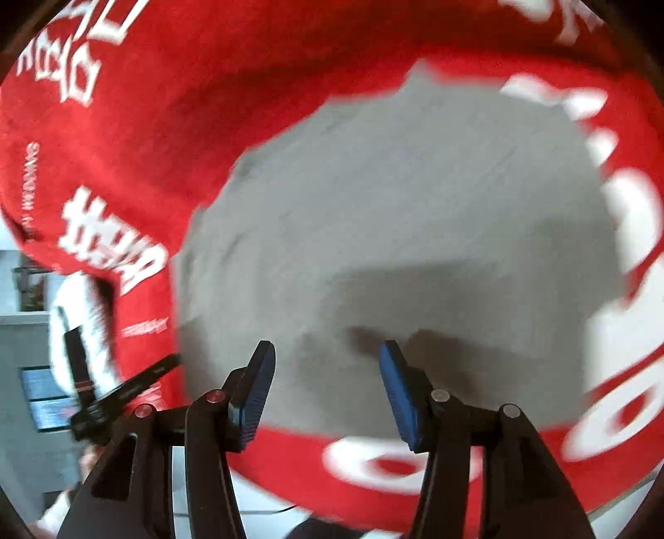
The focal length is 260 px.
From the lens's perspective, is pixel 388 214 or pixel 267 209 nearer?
pixel 388 214

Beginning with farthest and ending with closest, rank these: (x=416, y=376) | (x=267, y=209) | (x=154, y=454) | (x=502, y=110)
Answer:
(x=267, y=209)
(x=502, y=110)
(x=416, y=376)
(x=154, y=454)

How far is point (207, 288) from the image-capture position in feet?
0.96

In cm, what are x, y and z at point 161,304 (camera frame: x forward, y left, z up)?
(44.4, 33.8, -4.6)

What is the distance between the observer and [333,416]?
7.04 inches

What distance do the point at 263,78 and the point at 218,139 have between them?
3.85 inches

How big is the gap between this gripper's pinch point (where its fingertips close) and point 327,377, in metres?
0.07

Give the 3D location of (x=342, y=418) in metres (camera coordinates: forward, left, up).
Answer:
(0.173, -0.013, -0.104)

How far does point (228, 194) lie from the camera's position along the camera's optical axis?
29.2cm

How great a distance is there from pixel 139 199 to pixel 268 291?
313mm

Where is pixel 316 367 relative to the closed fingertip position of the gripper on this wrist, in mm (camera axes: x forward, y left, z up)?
(64, 9, -31)

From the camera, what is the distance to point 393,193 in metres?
0.18

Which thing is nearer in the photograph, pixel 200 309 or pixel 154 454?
pixel 154 454

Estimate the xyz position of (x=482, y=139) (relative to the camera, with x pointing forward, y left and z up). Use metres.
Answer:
(0.138, -0.113, 0.104)

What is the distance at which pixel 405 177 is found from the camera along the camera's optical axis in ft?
0.56

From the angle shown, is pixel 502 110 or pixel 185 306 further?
pixel 185 306

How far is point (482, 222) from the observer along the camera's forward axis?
138 mm

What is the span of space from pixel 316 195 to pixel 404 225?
0.288 ft

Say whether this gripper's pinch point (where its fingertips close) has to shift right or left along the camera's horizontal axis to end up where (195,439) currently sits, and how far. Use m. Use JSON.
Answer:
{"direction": "left", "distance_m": 0.040}

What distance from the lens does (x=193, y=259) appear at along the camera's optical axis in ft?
1.07

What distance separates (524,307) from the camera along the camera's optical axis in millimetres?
117

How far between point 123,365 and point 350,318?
2.623 ft

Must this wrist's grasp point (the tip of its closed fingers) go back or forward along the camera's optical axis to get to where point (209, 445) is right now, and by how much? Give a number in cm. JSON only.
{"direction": "back", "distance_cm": 7.3}

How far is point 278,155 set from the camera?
0.25 meters

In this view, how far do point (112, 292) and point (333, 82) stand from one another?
98.0 cm

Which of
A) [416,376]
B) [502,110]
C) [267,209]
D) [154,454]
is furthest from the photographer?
[267,209]

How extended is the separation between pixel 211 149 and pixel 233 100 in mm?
78
